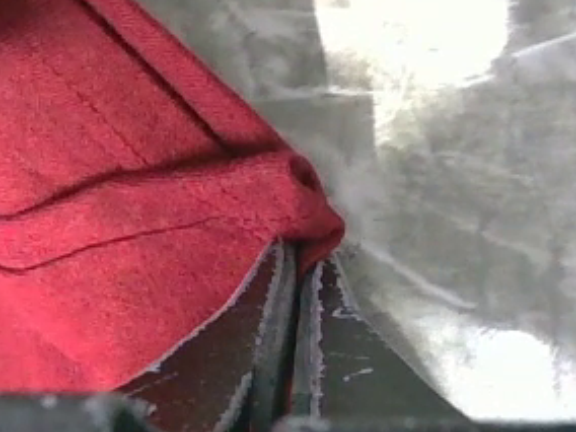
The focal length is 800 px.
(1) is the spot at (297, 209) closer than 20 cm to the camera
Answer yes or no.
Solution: Yes.
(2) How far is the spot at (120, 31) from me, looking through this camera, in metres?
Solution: The spot at (120, 31) sits about 0.142 m away.
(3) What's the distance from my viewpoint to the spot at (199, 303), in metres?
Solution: The camera is 0.165 m from the spot at (199, 303).
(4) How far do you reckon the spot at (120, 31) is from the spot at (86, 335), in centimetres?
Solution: It comes to 7.2 cm.
